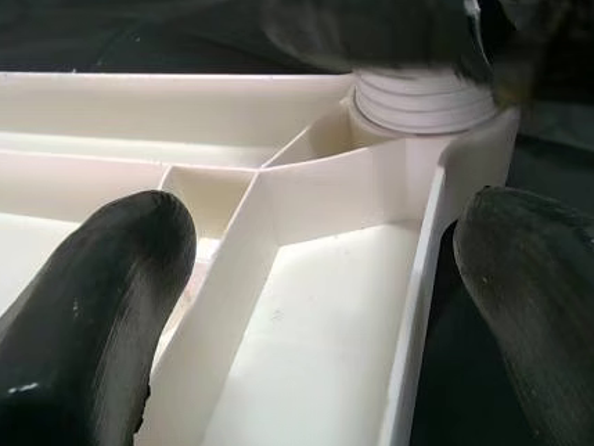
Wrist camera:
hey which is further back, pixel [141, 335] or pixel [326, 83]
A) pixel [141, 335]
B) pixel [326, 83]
B
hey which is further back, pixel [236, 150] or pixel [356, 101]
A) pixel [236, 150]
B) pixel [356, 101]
A
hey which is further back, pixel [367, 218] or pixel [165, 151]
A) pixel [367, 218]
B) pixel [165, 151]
B
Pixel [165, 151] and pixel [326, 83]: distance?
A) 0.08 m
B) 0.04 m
A
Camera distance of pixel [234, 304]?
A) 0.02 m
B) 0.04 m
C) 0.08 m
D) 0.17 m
D
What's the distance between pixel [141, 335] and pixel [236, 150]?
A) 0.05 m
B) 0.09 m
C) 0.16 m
C
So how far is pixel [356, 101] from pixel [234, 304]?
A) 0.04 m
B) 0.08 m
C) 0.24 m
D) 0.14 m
B
